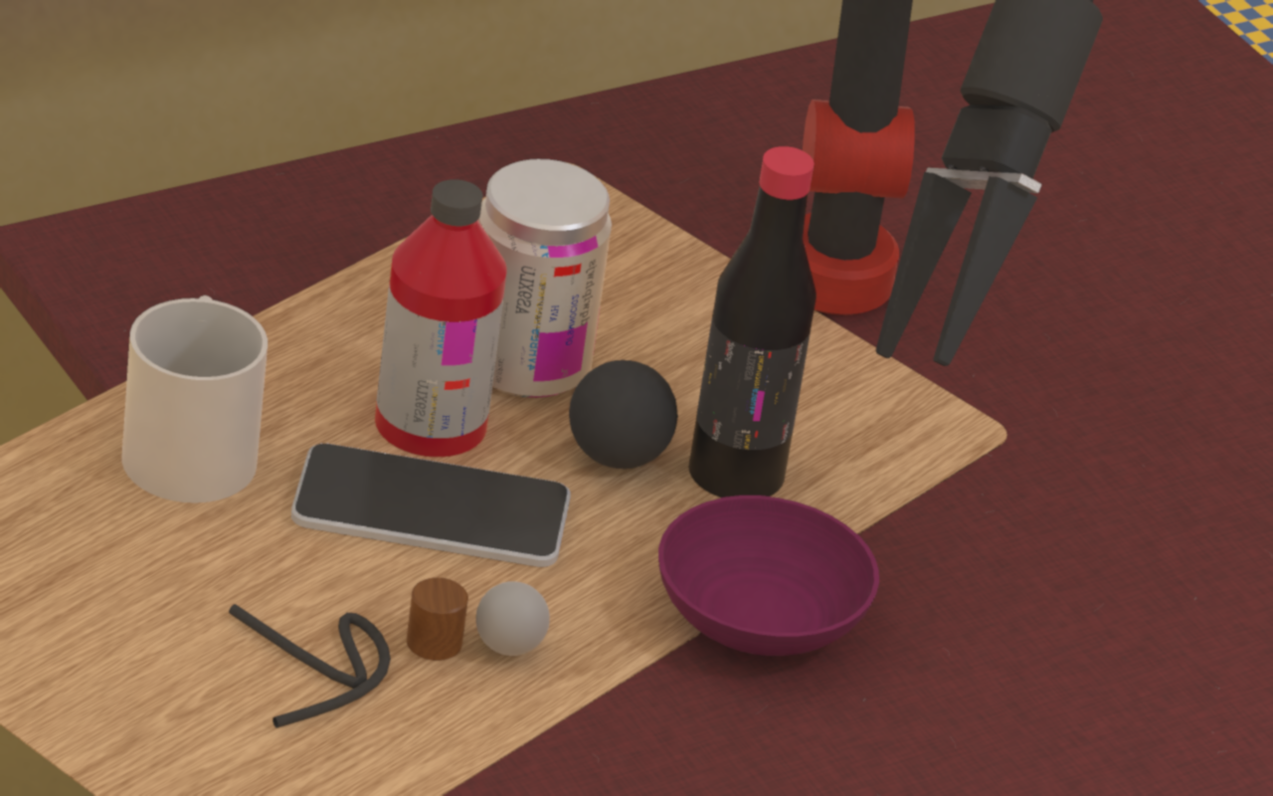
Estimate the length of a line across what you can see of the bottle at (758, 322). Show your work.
True size ≈ 5.9 cm
Edges: (712, 315), (810, 331)
Size in pixels = √((810 − 712)² + (331 − 315)²) = 99 px
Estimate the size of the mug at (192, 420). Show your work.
True size ≈ 12.4 cm
Edges: (187, 502), (201, 296)
Size in pixels = √((201 − 187)² + (502 − 296)²) = 206 px
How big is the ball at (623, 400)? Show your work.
True size ≈ 6.5 cm
Edges: (623, 360), (623, 468)
Size in pixels = 468 − 360 = 108 px
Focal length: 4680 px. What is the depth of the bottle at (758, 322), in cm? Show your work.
Depth = focal length × true size ÷ size in pixels = 4680 × 5.9 ÷ 99 = 278.9 cm
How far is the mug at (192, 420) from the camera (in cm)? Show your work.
Depth = focal length × true size ÷ size in pixels = 4680 × 12.4 ÷ 206 = 281.7 cm
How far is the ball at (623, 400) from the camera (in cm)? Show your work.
Depth = focal length × true size ÷ size in pixels = 4680 × 6.5 ÷ 108 = 281.7 cm
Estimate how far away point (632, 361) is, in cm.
285.0
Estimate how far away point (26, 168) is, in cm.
317.0
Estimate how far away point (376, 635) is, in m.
2.703
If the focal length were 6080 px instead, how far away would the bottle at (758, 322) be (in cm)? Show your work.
Depth = focal length × true size ÷ size in pixels = 6080 × 5.9 ÷ 99 = 362.3 cm
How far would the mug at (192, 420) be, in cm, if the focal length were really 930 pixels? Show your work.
Depth = focal length × true size ÷ size in pixels = 930 × 12.4 ÷ 206 = 56.0 cm
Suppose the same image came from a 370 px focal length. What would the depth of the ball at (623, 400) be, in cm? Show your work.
Depth = focal length × true size ÷ size in pixels = 370 × 6.5 ÷ 108 = 22.3 cm
